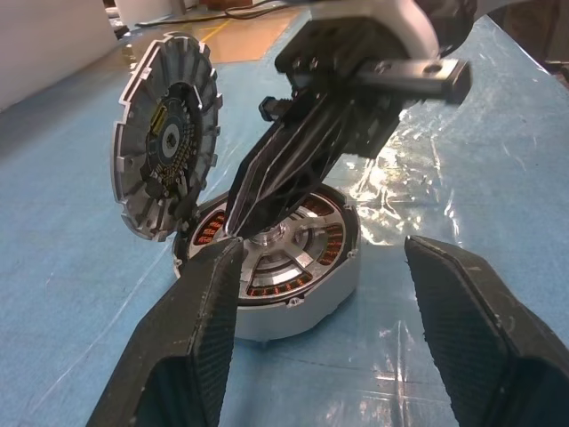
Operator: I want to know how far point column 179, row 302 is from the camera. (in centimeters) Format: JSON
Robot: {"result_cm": 7.2}
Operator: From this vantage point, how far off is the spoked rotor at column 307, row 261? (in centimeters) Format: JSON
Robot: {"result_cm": 16.3}
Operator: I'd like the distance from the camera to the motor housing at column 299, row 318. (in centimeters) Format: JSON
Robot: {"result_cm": 15.3}
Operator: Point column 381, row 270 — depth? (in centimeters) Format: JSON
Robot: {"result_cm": 18.7}
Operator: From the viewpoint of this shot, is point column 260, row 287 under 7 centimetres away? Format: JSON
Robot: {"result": false}
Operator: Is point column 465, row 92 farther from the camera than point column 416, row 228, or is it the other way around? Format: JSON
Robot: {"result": "point column 416, row 228"}
